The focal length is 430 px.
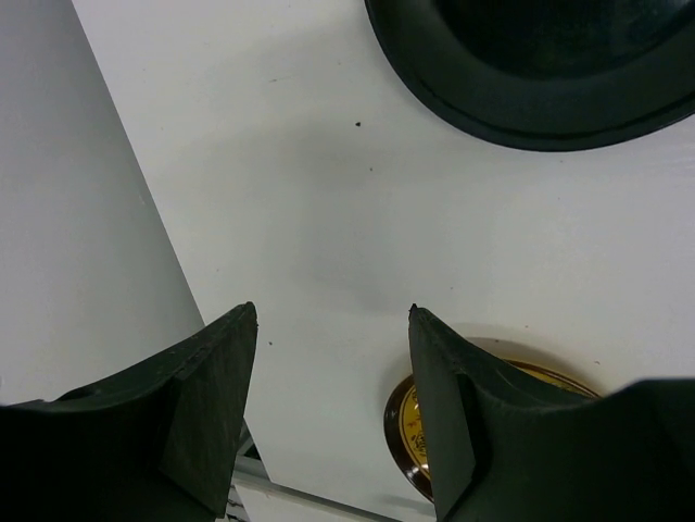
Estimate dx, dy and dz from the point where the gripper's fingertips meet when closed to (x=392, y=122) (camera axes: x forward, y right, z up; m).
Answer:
(0.052, 0.026, 0.085)

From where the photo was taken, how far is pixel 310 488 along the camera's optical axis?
1.265ft

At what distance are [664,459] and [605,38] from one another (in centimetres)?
16.4

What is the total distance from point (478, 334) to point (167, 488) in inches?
7.42

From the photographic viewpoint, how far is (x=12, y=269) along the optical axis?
0.302m

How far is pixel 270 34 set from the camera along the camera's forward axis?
0.208m

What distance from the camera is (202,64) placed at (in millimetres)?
232

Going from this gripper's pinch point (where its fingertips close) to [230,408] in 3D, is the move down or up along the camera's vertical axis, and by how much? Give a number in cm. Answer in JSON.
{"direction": "down", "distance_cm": 2.1}

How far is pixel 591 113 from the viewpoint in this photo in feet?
0.510

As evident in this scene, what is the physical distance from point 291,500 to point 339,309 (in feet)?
0.763

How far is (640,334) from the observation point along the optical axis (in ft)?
0.643

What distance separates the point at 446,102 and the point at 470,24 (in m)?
0.030

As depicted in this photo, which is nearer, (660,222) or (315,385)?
(660,222)

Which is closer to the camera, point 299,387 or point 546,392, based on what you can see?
point 546,392

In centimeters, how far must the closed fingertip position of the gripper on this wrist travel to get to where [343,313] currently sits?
12.2

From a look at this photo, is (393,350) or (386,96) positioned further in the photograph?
(393,350)

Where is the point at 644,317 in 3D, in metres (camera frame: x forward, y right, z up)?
(0.192, 0.133, -0.025)

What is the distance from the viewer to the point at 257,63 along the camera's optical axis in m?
0.218

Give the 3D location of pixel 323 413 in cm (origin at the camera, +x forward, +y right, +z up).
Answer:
(32.7, -2.2, -11.7)

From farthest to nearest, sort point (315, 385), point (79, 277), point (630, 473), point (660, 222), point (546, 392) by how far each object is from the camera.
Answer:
point (79, 277) > point (315, 385) > point (660, 222) > point (546, 392) > point (630, 473)

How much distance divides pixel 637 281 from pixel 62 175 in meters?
0.394

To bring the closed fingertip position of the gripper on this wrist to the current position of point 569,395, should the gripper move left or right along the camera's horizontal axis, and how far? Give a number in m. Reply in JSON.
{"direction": "right", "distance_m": 0.044}

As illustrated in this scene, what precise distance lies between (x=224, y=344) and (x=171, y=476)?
0.037 m

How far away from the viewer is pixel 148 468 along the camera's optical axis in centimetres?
6.9

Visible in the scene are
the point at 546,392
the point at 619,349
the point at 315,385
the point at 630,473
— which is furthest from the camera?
the point at 315,385

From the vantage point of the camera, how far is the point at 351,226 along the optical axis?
23.8cm

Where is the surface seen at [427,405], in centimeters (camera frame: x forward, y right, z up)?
(11.3, 2.0, -3.8)
